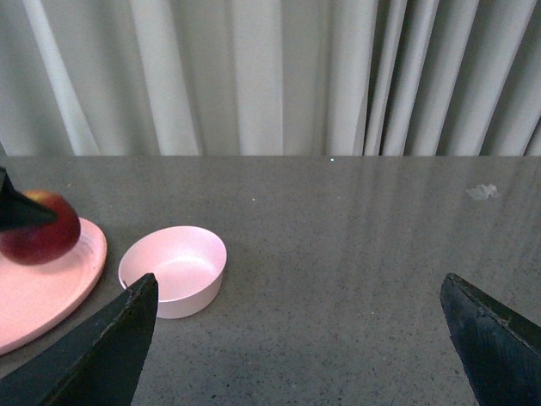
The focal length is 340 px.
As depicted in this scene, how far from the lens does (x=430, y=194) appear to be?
0.584m

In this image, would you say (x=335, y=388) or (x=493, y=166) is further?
(x=493, y=166)

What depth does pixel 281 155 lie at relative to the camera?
0.714 metres

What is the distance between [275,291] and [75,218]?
0.815 ft

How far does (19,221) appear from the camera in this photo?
32.5 cm

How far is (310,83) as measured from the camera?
640 millimetres

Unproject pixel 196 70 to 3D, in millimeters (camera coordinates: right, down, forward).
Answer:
(-141, -252, 653)

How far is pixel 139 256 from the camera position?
0.413 m

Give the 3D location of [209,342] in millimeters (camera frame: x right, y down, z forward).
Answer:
(-62, 142, 346)

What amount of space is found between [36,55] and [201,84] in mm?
304

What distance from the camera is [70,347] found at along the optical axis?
69 millimetres

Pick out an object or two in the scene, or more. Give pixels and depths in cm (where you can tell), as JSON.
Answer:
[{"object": "lifted apple", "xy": [39, 229]}, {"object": "bowl", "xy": [174, 269], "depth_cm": 42.9}]

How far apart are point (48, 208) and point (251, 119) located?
421mm

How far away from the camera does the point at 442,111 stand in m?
0.641

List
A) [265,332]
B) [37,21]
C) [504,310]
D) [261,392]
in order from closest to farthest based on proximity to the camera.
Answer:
[504,310], [261,392], [265,332], [37,21]

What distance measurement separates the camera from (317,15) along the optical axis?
1.895 feet

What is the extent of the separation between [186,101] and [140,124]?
0.133 meters

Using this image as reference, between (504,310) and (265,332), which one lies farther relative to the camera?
(265,332)
